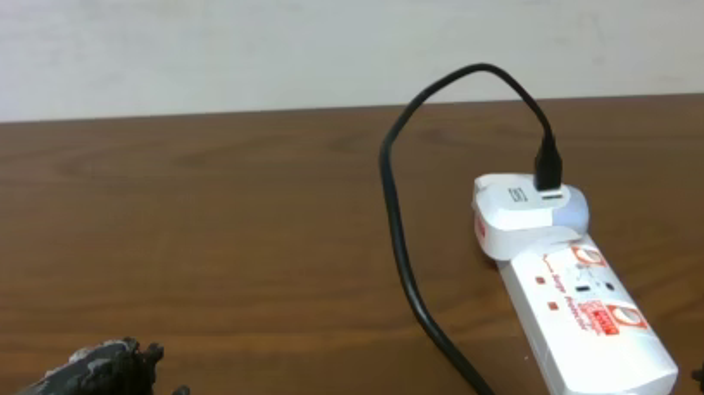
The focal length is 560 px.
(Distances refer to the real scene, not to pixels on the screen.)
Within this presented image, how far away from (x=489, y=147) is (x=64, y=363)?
367 millimetres

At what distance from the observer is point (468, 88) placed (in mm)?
610

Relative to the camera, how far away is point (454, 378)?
11.54 inches

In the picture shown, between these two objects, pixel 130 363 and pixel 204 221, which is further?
pixel 204 221

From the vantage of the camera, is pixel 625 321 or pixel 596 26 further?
pixel 596 26

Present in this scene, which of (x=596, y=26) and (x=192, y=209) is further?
(x=596, y=26)

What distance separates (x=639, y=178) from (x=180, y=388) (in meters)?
0.385

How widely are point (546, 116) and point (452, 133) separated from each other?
112 millimetres

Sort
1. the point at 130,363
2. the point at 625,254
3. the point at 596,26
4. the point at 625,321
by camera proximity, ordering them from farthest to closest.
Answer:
the point at 596,26, the point at 625,254, the point at 625,321, the point at 130,363

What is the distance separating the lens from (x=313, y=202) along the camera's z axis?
0.452 meters

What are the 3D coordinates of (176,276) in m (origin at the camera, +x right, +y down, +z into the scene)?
(-0.113, 0.052, 0.384)

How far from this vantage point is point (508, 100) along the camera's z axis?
0.604 metres

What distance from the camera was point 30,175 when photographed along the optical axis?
520 mm

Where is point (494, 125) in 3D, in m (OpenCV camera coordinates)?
(0.145, -0.074, 0.554)

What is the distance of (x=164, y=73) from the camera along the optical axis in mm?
585

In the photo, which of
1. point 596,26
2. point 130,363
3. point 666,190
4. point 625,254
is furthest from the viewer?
point 596,26

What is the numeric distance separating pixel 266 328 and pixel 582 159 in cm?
31.8

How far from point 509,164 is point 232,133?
0.272m

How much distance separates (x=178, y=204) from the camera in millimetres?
463

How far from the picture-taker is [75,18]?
21.91 inches

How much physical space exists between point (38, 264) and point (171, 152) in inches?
6.61

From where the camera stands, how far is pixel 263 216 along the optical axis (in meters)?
0.440

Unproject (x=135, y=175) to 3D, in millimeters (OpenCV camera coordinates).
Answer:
(-184, -20, 507)
